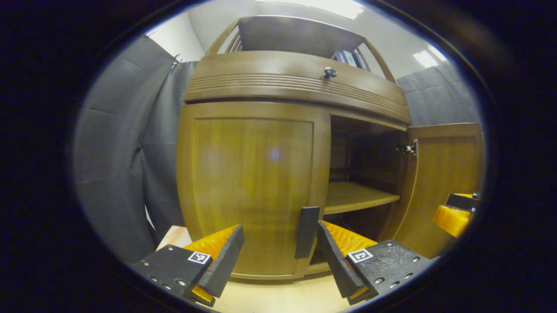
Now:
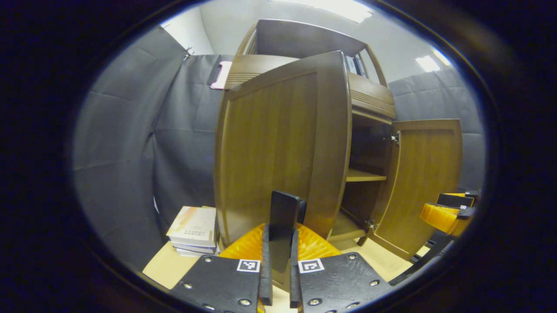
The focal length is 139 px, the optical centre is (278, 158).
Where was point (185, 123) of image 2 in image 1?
[171, 136]
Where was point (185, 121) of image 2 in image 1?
[170, 135]
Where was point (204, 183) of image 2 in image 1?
hidden
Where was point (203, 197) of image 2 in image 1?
hidden
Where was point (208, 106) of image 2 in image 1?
hidden
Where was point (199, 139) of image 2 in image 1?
hidden
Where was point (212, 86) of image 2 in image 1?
hidden
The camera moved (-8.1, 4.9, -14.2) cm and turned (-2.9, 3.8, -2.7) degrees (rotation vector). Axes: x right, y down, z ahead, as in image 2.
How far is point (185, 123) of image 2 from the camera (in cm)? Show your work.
Match in image 1: (171, 136)
Lens distortion: too large to triangulate
Depth by eye ~ 76.7 cm
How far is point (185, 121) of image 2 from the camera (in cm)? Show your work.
Match in image 1: (170, 135)
Lens distortion: too large to triangulate
Depth by eye ~ 76.5 cm
